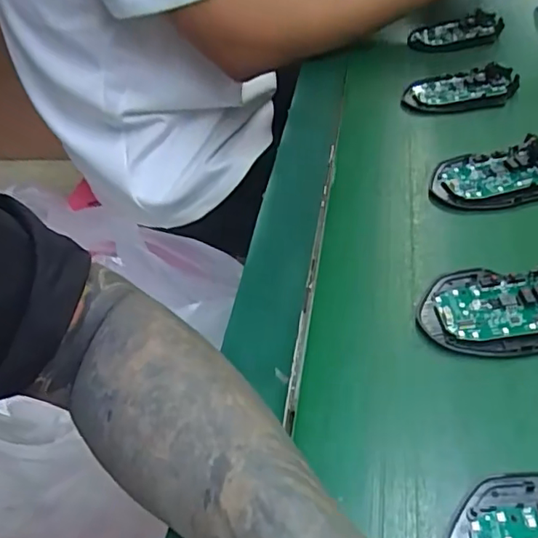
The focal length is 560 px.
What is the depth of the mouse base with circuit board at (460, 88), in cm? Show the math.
Edges: (401, 98), (519, 80)
Real size ~ 12.4 cm
Size in the image = sqrt((519 - 401)**2 + (98 - 80)**2) = 119 px
Distance = focal length * real size / size in the image = 560 * 12.4 / 119 = 58.4 cm
